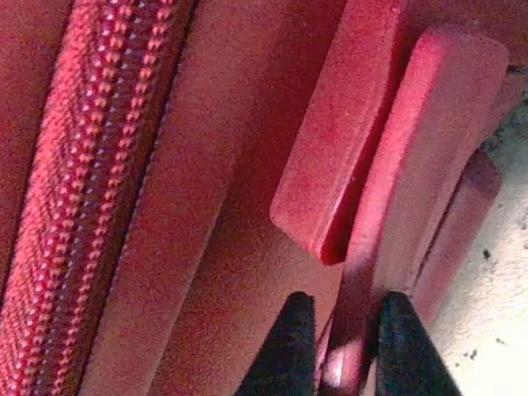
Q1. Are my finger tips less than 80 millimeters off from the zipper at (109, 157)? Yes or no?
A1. Yes

